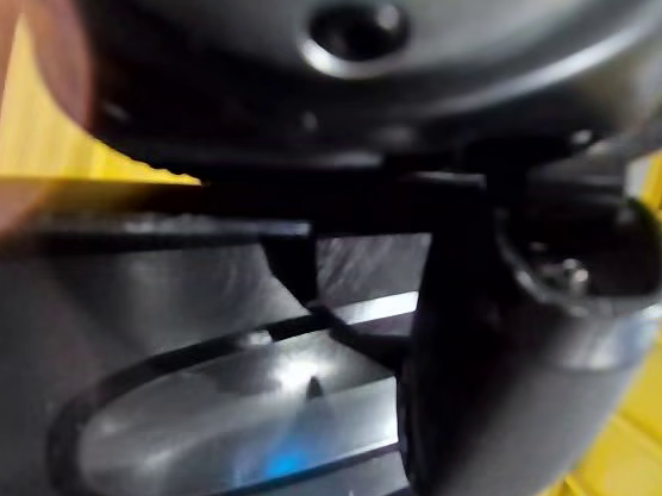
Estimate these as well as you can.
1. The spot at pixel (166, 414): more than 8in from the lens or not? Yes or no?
no
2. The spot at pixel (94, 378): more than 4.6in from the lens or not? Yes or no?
no
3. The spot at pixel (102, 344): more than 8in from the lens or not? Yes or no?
no
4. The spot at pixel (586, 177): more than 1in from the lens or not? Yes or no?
yes
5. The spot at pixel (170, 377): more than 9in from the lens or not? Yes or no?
no
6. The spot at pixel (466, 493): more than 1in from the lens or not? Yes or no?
yes
